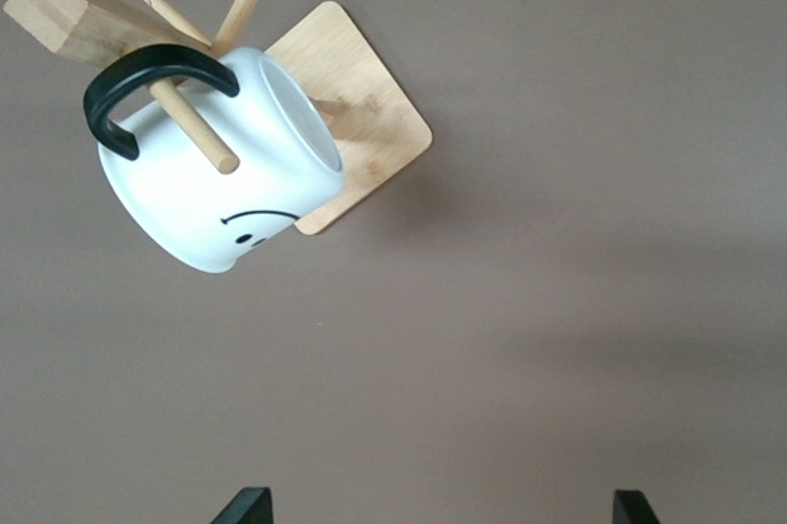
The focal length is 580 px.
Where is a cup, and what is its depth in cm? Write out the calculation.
Location: (210, 215)
Endpoints: (120, 200), (294, 81)
Size in pixels = √((294 − 120)² + (200 − 81)²) = 211 px
Actual size ≈ 10.3 cm
Depth = focal length × actual size / size in pixels = 580 × 10.3 / 211 = 28.3 cm
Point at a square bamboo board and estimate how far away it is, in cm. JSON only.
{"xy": [377, 126], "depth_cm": 53.8}
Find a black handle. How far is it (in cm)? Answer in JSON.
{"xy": [153, 63], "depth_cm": 23.8}
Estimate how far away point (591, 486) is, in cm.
60.4
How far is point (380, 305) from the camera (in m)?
0.579
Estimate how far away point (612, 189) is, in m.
0.549
